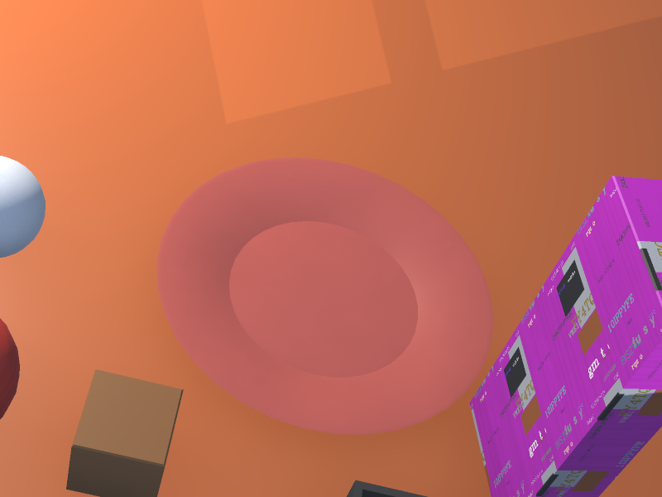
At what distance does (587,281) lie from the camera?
50.9 centimetres

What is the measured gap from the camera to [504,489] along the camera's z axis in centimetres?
58.3

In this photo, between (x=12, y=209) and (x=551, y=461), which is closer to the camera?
(x=551, y=461)

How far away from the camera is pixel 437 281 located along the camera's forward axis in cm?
67.7

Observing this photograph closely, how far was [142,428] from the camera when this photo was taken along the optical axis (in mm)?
526

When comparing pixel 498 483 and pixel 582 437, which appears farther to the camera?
pixel 498 483

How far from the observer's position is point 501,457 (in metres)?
0.590

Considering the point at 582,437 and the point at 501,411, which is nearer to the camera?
the point at 582,437

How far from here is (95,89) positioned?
725 mm

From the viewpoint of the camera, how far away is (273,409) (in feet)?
1.916

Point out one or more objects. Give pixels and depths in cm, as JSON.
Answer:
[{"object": "plate", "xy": [324, 296], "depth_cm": 65.6}]

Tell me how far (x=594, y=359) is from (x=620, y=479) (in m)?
0.159

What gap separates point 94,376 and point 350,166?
246mm

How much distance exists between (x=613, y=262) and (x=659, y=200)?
0.034m

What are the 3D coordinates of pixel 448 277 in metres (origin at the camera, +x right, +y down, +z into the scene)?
(0.072, 0.018, 0.679)

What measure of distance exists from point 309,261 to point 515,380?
0.155 meters

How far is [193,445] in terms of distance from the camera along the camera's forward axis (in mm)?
576

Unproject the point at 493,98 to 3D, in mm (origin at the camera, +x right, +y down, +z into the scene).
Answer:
(121, -111, 819)
